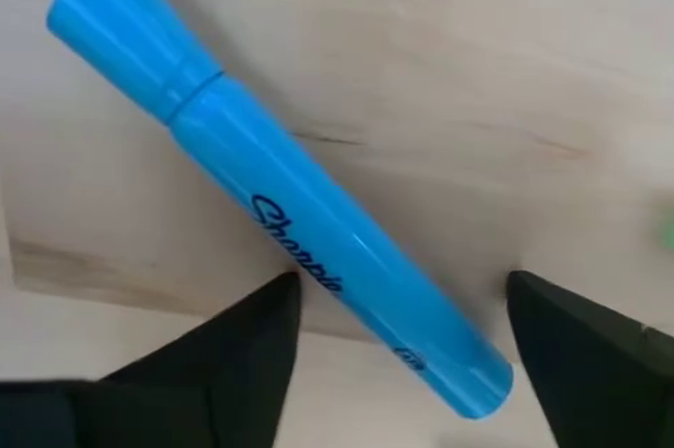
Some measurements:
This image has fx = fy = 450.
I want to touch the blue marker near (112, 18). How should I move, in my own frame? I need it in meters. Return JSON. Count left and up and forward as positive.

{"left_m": 0.051, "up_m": 0.061, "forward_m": -0.019}

